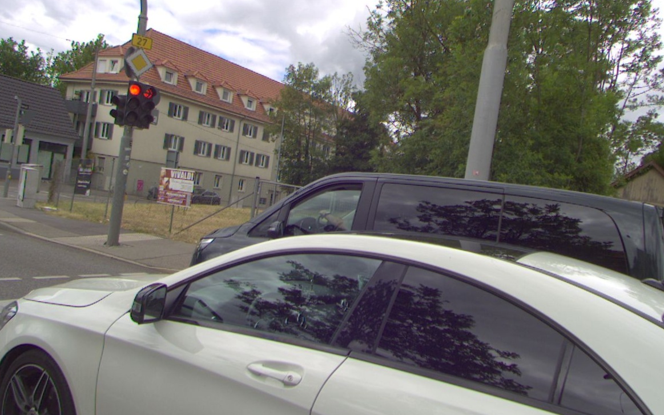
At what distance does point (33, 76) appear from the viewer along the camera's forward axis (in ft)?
169

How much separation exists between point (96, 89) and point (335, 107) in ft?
73.8

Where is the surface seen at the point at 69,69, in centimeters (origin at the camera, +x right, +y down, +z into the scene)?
(-2738, -1389, 5917)

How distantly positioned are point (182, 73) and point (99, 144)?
34.4 feet

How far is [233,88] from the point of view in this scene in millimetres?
59425

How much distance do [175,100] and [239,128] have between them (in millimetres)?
9365

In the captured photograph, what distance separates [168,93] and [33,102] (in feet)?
37.0

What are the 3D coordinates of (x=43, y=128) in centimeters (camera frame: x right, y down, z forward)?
(-2156, -566, 4244)

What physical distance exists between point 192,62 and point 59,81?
40.6 ft

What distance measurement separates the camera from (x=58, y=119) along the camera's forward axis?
44.4 meters

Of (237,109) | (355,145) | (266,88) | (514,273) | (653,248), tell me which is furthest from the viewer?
(266,88)

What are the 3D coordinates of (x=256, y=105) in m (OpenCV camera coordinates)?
(-8.45, -11.02, 63.14)

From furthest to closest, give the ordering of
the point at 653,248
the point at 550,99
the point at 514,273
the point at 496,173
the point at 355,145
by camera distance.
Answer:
1. the point at 355,145
2. the point at 550,99
3. the point at 496,173
4. the point at 653,248
5. the point at 514,273

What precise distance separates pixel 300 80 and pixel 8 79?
71.9ft

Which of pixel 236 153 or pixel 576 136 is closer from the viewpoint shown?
pixel 576 136

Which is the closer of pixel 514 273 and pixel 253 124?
pixel 514 273

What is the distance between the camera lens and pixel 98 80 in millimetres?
49705

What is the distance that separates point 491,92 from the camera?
944 cm

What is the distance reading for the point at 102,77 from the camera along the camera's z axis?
1987 inches

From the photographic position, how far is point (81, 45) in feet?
205

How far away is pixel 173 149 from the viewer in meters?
53.1

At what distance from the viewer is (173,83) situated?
52607 mm

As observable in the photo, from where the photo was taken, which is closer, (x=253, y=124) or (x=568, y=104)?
(x=568, y=104)
